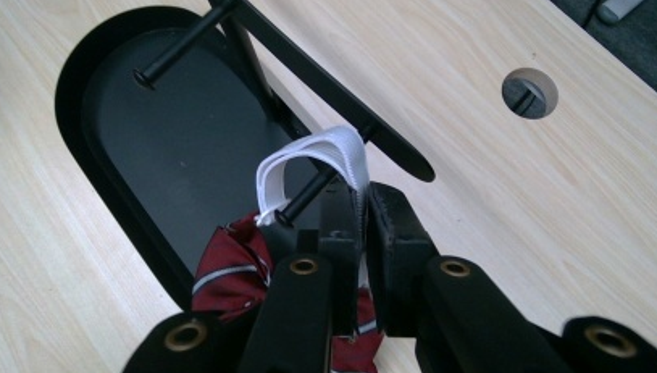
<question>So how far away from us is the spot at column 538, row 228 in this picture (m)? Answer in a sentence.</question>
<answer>Measured from the camera, the spot at column 538, row 228 is 0.285 m away.</answer>
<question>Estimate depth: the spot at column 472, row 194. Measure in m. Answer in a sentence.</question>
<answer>The estimated depth of the spot at column 472, row 194 from the camera is 0.291 m.</answer>
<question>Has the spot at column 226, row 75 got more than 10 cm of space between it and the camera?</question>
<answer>Yes</answer>
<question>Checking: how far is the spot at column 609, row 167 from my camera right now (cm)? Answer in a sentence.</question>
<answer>Relative to the camera, the spot at column 609, row 167 sits at a depth of 29.6 cm.</answer>
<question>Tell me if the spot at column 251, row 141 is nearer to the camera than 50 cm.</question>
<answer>Yes</answer>
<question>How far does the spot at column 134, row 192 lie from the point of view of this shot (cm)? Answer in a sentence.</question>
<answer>The distance between the lens and the spot at column 134, row 192 is 29.3 cm.</answer>
